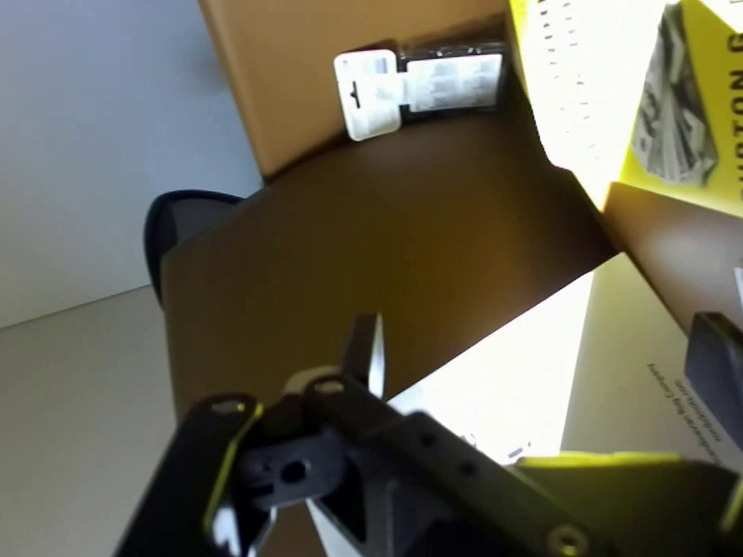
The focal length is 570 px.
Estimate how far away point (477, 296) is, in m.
0.489
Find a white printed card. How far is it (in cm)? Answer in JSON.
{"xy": [630, 363], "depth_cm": 39.1}
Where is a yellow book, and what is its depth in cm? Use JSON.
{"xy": [724, 116], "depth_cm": 21.3}
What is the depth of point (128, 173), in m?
2.062
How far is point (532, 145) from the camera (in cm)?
57.3
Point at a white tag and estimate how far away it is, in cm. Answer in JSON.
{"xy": [451, 82], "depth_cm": 58.3}
